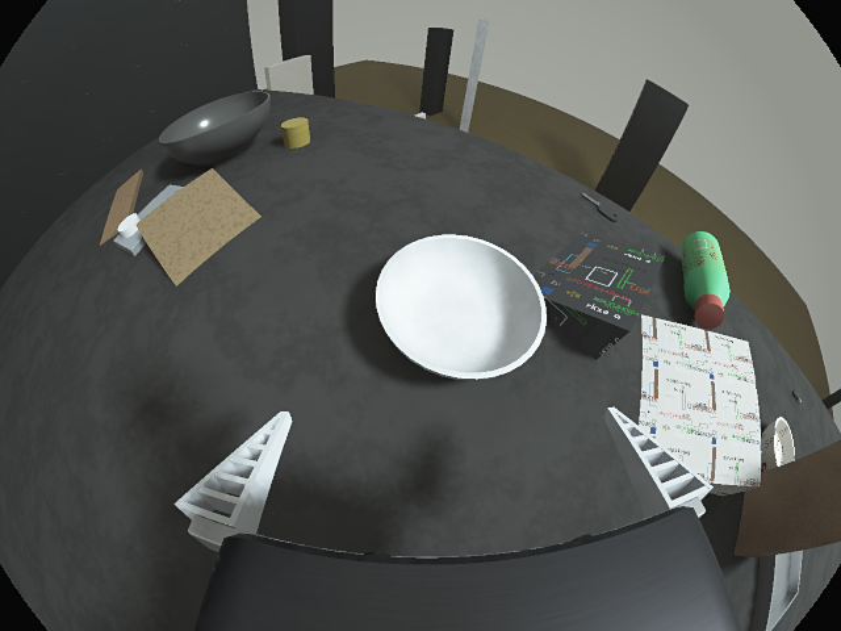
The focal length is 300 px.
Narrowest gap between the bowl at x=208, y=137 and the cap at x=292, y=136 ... 2.2 cm
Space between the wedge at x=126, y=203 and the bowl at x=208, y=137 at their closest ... 7.0 cm
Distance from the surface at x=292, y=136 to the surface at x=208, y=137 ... 9.6 cm
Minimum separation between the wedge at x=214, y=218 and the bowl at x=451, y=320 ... 13.7 cm
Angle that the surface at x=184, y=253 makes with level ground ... 19°
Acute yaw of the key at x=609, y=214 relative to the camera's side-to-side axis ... 45°
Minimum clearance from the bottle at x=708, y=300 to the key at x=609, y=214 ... 8.3 cm
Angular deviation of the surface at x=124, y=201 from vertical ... 81°
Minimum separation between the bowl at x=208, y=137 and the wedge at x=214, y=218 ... 3.5 cm
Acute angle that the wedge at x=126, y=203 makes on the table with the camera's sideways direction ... 56°
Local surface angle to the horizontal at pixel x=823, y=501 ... 90°
